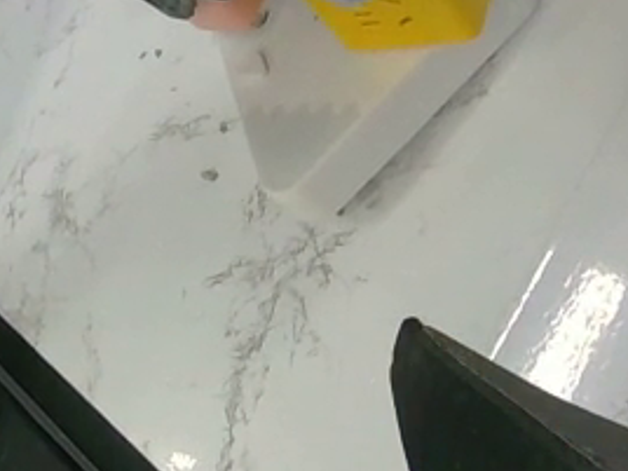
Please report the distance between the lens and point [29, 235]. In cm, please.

~53.3 cm

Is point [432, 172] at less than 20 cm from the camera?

no

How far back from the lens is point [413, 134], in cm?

~39.0 cm

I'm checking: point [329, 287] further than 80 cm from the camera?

no

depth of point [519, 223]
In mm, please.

~377 mm

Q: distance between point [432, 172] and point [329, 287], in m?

~0.067 m

